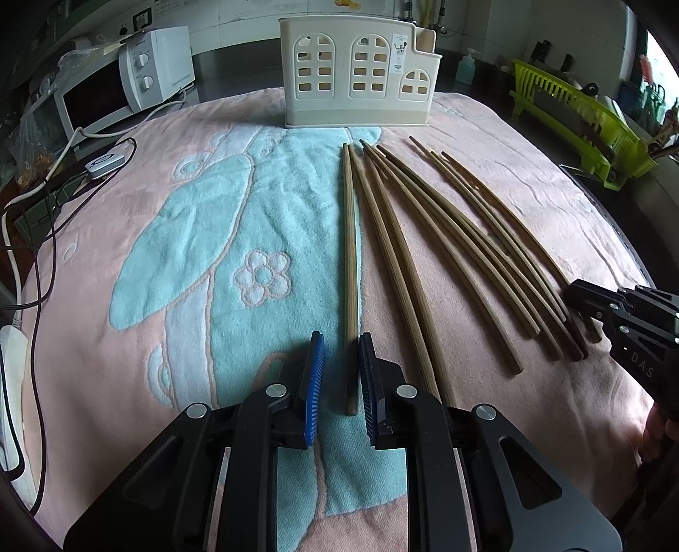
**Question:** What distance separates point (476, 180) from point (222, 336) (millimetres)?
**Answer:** 249

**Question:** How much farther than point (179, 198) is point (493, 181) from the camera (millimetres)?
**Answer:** 34

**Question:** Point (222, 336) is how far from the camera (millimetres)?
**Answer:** 128

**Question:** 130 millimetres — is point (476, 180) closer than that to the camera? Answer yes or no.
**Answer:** No

